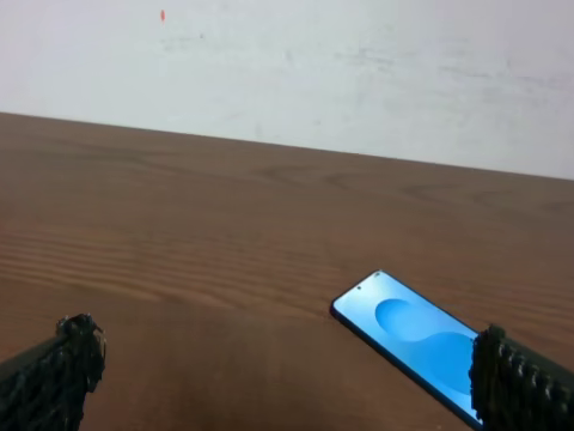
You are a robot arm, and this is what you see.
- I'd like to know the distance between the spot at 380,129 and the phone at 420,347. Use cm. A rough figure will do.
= 38
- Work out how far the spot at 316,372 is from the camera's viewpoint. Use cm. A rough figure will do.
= 28
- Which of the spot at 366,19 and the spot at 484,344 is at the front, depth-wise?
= spot at 484,344
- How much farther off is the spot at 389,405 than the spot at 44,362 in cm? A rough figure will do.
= 19
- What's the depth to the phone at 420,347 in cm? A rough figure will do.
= 30
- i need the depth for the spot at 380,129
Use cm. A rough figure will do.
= 60
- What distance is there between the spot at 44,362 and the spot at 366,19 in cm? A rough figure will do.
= 55
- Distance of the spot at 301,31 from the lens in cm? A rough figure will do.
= 53
